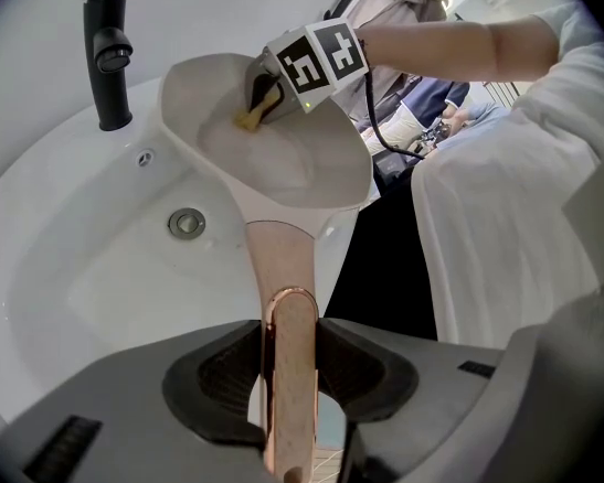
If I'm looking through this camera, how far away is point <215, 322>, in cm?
20.9cm.
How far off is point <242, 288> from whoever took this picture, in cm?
24.1cm.
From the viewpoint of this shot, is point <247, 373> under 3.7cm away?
No.
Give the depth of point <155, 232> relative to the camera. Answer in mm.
205mm.
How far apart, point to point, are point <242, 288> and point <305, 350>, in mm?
180mm.
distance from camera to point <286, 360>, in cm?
8.3cm.
